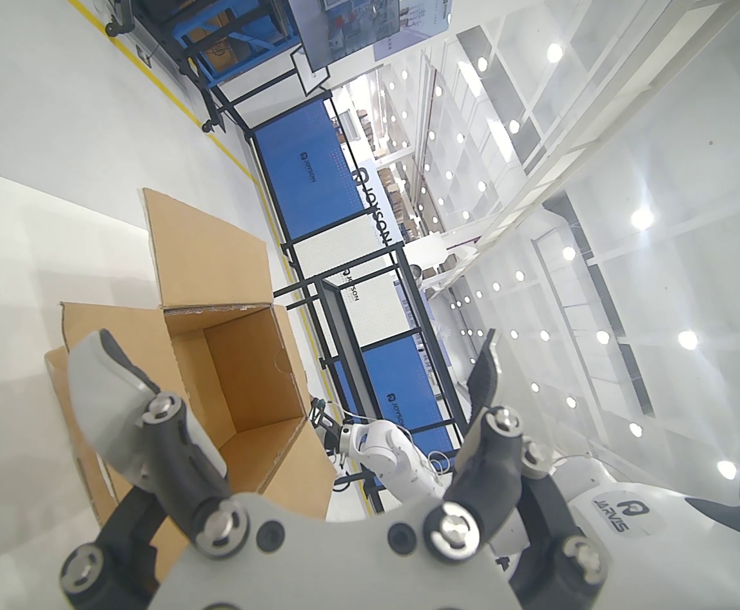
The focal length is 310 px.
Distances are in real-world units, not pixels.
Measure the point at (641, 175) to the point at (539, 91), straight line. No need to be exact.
approximately 5 ft
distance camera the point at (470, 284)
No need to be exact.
approximately 21 ft
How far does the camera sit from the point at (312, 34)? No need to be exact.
approximately 7 ft
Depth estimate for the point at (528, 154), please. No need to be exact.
approximately 16 ft
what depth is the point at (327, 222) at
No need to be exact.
approximately 11 ft
